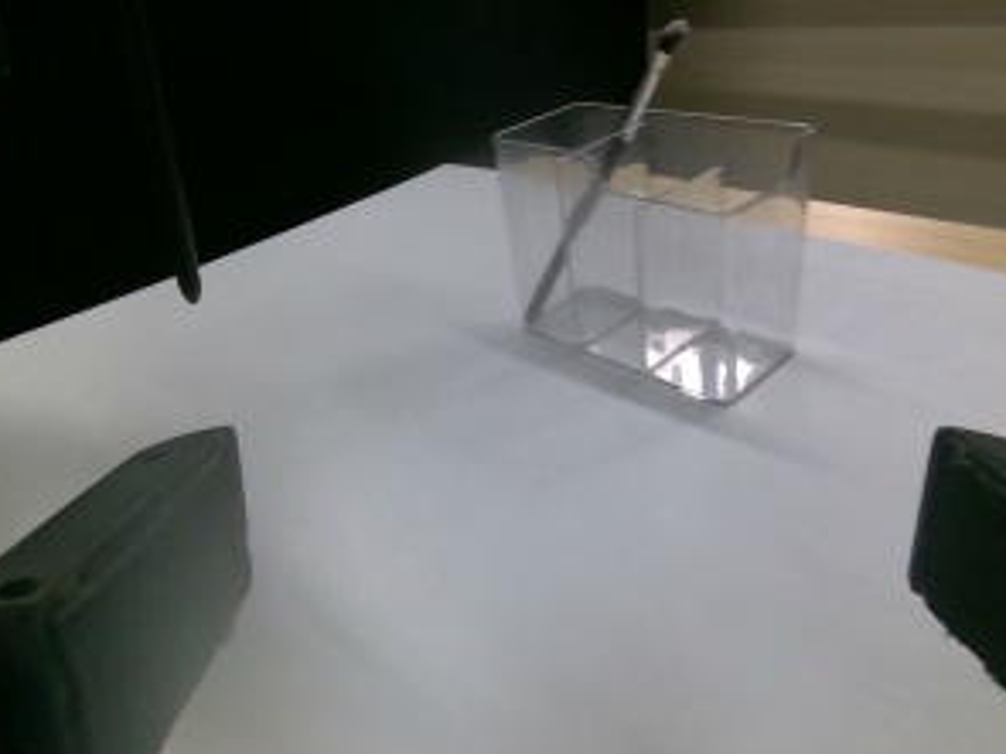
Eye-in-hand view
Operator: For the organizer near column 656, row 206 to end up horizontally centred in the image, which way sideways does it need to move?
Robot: Left.
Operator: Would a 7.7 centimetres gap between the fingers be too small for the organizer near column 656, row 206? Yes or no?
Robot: Yes.
